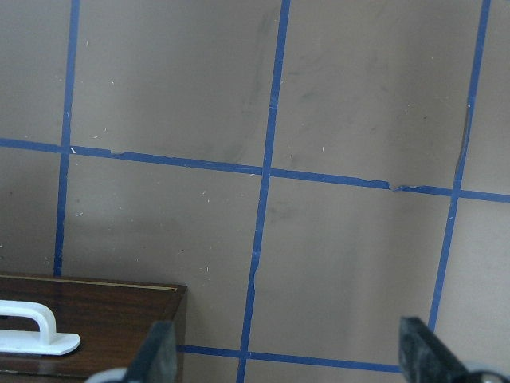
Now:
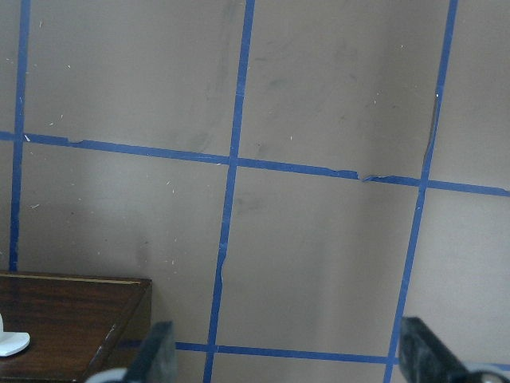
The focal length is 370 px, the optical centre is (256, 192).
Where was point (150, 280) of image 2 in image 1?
[185, 286]
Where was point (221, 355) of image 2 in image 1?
[254, 362]
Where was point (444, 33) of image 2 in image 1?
[475, 44]
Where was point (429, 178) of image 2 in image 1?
[462, 188]
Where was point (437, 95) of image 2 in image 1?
[468, 106]
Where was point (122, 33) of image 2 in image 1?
[162, 50]
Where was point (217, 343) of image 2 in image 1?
[250, 350]
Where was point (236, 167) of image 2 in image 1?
[269, 177]
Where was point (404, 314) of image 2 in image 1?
[436, 325]
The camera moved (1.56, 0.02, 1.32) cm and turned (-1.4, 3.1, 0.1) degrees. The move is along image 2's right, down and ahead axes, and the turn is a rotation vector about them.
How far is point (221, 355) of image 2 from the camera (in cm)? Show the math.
In image 1: (254, 362)
Lens distortion: small
Corrected for the turn = (254, 362) rotated by (1.4, -3.1, -0.1) degrees = (234, 351)
Disparity in x = 234 - 221 = 13 px
Pixels from centre = 234 - 256 = -22 px
Depth = (focal length · move right - pixels from centre · move ahead) / disparity = (370 · 1.56 - (-22) · 1.32) / 13 = (577.2 - (-29.04)) / 13 = 606.24 / 13 = 46.6 cm
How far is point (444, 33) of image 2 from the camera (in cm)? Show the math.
In image 1: (475, 44)
Lens distortion: small
Corrected for the turn = (475, 44) rotated by (1.4, -3.1, -0.1) degrees = (451, 38)
Disparity in x = 451 - 444 = 7 px, too small to triangulate
Estimated depth ≈ 43.5 cm
